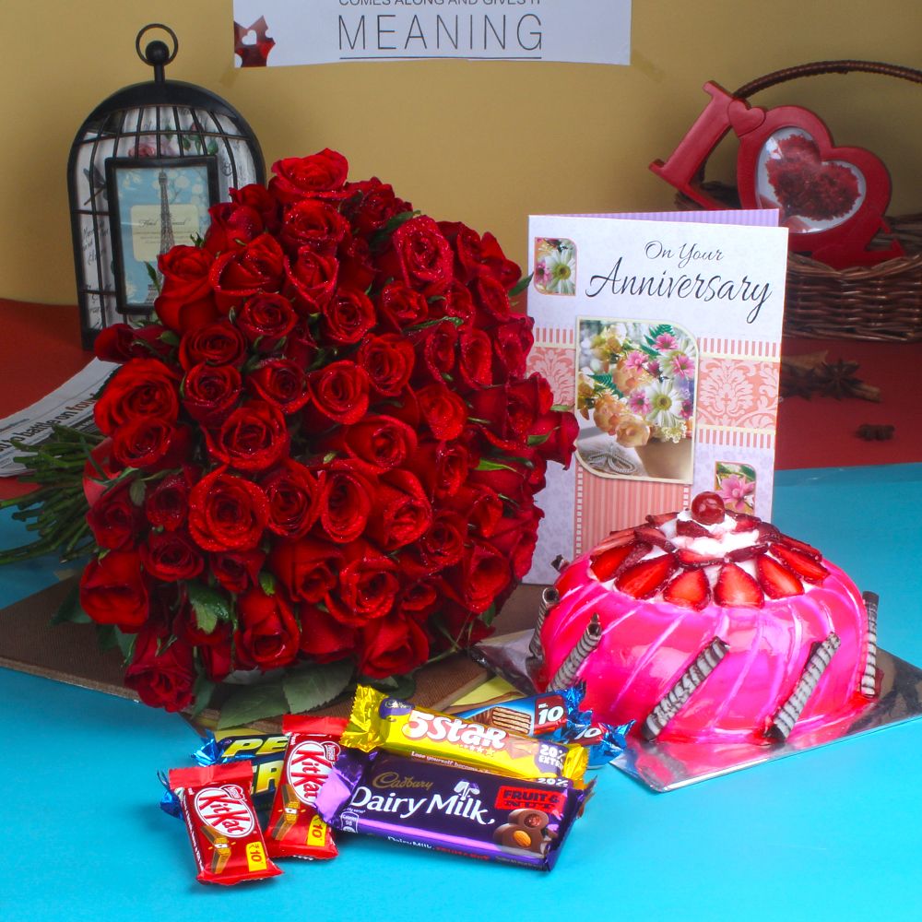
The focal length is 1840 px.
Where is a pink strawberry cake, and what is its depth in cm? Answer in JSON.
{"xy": [710, 632], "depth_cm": 100.3}
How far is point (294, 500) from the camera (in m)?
0.988
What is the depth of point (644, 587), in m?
1.029
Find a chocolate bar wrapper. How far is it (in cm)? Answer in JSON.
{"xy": [450, 807], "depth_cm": 94.5}
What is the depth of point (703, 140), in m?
1.770
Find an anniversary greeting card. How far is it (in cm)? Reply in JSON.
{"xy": [656, 365], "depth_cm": 118.2}
